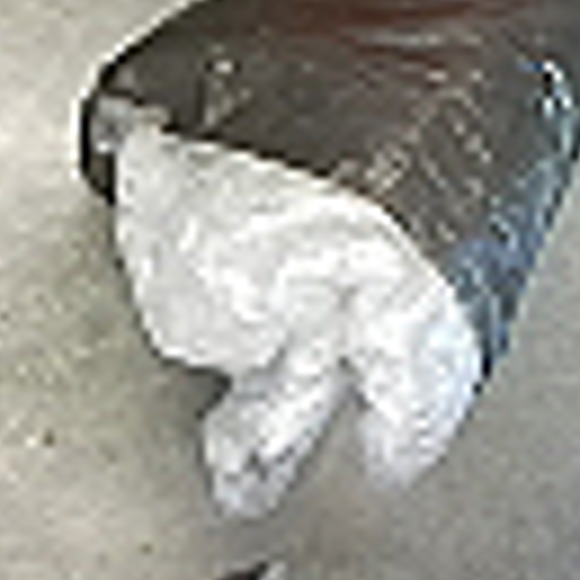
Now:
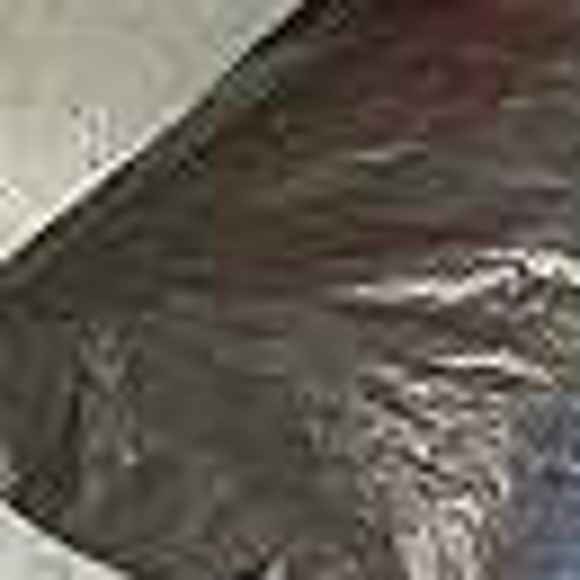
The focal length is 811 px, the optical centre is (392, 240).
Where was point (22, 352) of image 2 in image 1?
[180, 53]
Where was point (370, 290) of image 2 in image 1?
[365, 35]
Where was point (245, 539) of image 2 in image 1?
[294, 132]
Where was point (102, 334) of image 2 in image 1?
[224, 45]
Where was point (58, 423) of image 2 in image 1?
[199, 85]
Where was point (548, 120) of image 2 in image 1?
out of view
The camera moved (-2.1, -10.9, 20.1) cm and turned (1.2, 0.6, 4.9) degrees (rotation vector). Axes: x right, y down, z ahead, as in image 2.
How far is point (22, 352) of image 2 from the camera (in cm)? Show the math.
Match in image 1: (180, 53)
Lens distortion: small
Corrected for the turn = (180, 53) rotated by (-1.2, -0.6, -4.9) degrees = (157, 89)
Shift in y = 89 - 352 = -263 px
Pixels from centre = 89 - 240 = -151 px
Depth = (focal length · move down - pixels from centre · move ahead) / shift = (811 · (-10.9) - (-151) · 20.1) / (-263) = (-8839.9 - (-3035.1)) / (-263) = -5804.8 / (-263) = 22.1 cm
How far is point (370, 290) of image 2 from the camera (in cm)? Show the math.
Match in image 1: (365, 35)
Lens distortion: small
Corrected for the turn = (365, 35) rotated by (-1.2, -0.6, -4.9) degrees = (340, 56)
Shift in y = 56 - 290 = -234 px
Pixels from centre = 56 - 240 = -184 px
Depth = (focal length · move down - pixels from centre · move ahead) / shift = (811 · (-10.9) - (-184) · 20.1) / (-234) = (-8839.9 - (-3698.4)) / (-234) = -5141.5 / (-234) = 22.0 cm
